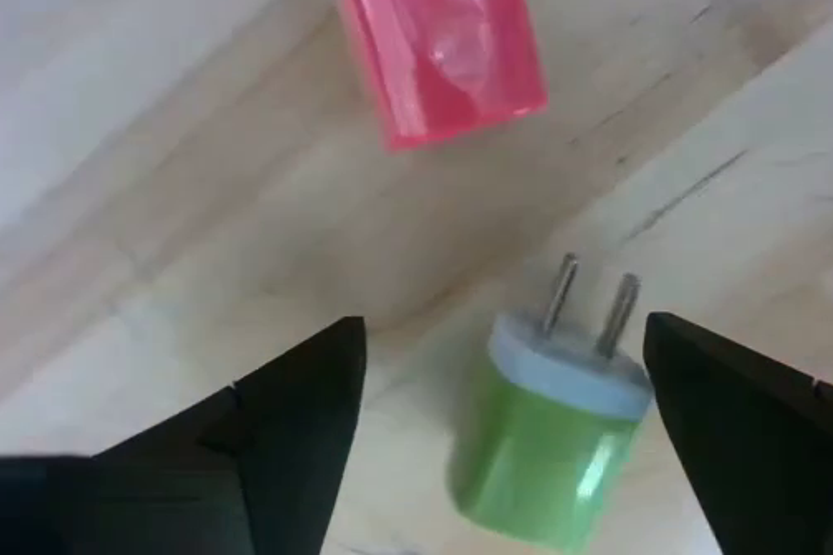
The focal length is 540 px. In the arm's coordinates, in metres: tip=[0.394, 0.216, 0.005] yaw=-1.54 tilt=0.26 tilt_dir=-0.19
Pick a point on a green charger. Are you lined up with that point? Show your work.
Green charger: at (552, 431)
Spot straight below the gripper: (519, 343)
Offset right in the image ≈ 0.004 m
Offset up in the image ≈ -0.012 m
Image right, in the arm's axes = (cos(yaw), sin(yaw)) = (cos(-1.54), sin(-1.54)) = (0.031, -1.000)
Image up, in the arm's axes = (-sin(yaw), cos(yaw)) = (1.000, 0.031)
Move = offset right × image right + offset up × image up = 0.004 × (0.031, -1.000) + (-0.012) × (1.000, 0.031) = (-0.012, -0.004) m
Target = tip + move = (0.394, 0.216) + (-0.012, -0.004) = (0.382, 0.212) m
Distance to move = √((-0.012)² + (-0.004)²) = 0.013 m
Lined up (within 0.02 m)? 0.013 < 0.02, so yes
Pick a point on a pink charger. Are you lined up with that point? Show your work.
Pink charger: at (436, 50)
Spot straight below the gripper: (519, 343)
Offset right in the image ≈ -0.016 m
Offset up in the image ≈ 0.053 m
Image right, in the arm's axes = (cos(yaw), sin(yaw)) = (cos(-1.54), sin(-1.54)) = (0.031, -1.000)
Image up, in the arm's axes = (-sin(yaw), cos(yaw)) = (1.000, 0.031)
Move = offset right × image right + offset up × image up = -0.016 × (0.031, -1.000) + 0.053 × (1.000, 0.031) = (0.053, 0.018) m
Target = tip + move = (0.394, 0.216) + (0.053, 0.018) = (0.447, 0.234) m
Distance to move = √(0.053² + 0.018²) = 0.056 m
Lined up (within 0.02 m)? 0.056 ≥ 0.02, so no
